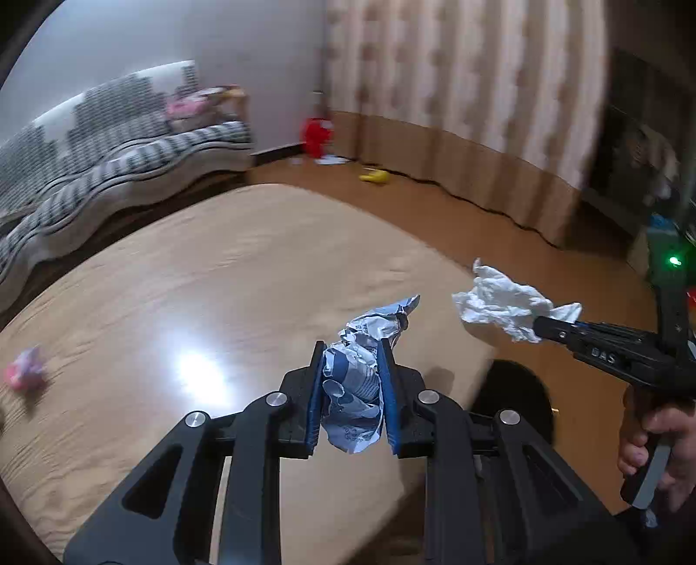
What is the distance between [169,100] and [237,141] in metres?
0.650

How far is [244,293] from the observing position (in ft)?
0.907

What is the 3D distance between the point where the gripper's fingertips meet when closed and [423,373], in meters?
0.117

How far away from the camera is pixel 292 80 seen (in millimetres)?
1660

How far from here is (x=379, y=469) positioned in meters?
0.155

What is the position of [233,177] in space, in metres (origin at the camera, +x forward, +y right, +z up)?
(1.034, -0.501, 0.455)

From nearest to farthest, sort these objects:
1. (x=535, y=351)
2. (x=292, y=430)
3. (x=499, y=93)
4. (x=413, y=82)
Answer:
(x=292, y=430)
(x=535, y=351)
(x=499, y=93)
(x=413, y=82)

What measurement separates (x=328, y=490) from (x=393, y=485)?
45 mm

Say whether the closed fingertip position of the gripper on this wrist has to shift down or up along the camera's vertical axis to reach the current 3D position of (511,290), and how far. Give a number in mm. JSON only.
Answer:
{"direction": "up", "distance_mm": 27}

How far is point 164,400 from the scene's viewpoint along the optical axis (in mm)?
174

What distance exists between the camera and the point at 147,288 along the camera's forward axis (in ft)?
0.881

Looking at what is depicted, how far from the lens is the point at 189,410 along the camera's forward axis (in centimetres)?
17.2

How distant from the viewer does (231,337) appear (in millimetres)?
232

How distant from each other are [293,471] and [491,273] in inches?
9.17

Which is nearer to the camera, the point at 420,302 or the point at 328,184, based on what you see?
the point at 420,302

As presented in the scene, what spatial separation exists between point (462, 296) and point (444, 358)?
70mm

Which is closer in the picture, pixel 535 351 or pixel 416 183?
pixel 535 351

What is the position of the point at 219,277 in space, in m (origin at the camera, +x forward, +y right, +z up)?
(0.293, -0.153, 0.005)

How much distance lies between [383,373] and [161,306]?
0.272 metres

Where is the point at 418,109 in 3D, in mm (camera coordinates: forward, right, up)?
(1486, 472, 1163)

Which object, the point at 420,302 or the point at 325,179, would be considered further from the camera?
the point at 325,179

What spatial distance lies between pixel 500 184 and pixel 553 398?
51.33 inches

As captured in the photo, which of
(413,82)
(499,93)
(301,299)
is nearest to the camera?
(301,299)

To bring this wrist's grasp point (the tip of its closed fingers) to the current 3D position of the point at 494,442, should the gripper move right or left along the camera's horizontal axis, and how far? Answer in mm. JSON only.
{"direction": "right", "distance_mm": 41}

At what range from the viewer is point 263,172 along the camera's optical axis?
5.868 ft

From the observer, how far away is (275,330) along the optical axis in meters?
0.243

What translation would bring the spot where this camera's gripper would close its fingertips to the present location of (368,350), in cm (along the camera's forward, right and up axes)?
(-0.5, 1.0, 0.2)
